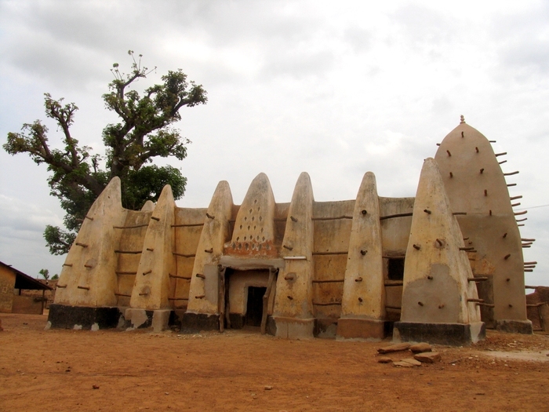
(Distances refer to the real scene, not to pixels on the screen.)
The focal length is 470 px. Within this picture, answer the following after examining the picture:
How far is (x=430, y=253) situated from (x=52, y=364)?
831 cm

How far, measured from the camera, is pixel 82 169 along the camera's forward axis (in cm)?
2073

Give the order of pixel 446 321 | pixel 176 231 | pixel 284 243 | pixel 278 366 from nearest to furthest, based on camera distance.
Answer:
pixel 278 366 → pixel 446 321 → pixel 284 243 → pixel 176 231

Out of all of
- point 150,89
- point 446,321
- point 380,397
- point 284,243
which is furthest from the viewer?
point 150,89

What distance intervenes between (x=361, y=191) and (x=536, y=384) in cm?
672

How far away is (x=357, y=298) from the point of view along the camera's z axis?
11.6 m

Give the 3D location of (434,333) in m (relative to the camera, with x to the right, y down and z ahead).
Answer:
(3.54, 2.84, 10.36)

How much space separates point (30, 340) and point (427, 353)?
9.54m

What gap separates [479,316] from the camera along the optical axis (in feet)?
38.1

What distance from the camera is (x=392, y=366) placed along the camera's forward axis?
26.9ft

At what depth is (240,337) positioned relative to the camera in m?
12.1

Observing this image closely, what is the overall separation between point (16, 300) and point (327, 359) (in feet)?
63.8

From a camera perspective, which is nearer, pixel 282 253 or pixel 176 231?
pixel 282 253

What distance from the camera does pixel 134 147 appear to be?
2186 cm

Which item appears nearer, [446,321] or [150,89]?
[446,321]

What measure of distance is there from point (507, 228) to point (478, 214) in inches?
36.3

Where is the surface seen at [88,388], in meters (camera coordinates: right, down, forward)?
(-2.73, 2.68, 6.84)

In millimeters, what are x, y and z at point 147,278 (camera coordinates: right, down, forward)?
(-3904, 2210, 14305)

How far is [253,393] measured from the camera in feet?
21.6

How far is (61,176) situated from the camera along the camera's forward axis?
2100 centimetres

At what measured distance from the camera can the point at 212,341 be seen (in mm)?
11586

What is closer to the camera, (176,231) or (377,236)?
(377,236)

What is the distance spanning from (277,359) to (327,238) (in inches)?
185
